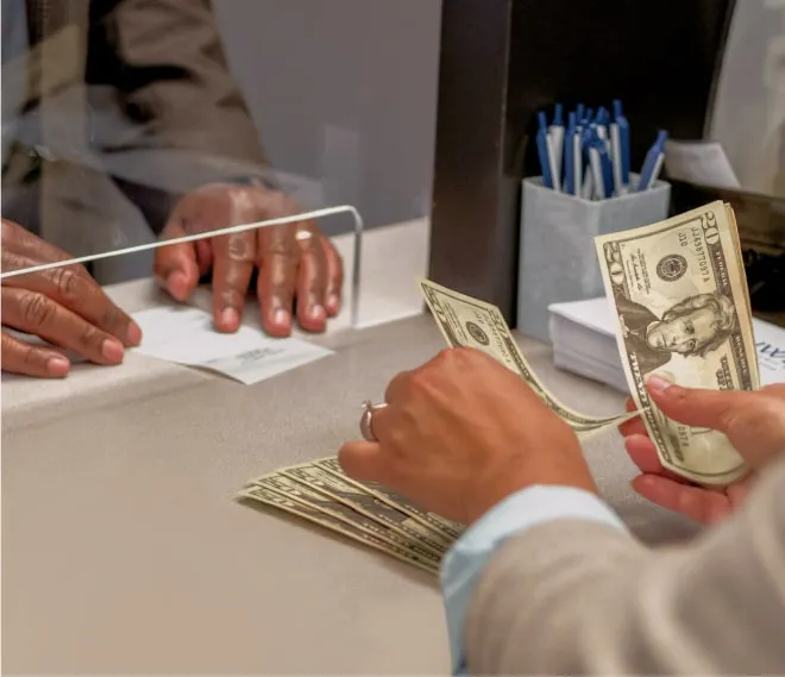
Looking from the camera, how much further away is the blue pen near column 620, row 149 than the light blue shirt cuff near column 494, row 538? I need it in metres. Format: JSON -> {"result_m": 0.417}
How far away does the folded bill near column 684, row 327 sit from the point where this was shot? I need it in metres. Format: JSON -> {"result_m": 0.962}
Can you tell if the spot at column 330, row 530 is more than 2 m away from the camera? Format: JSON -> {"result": false}
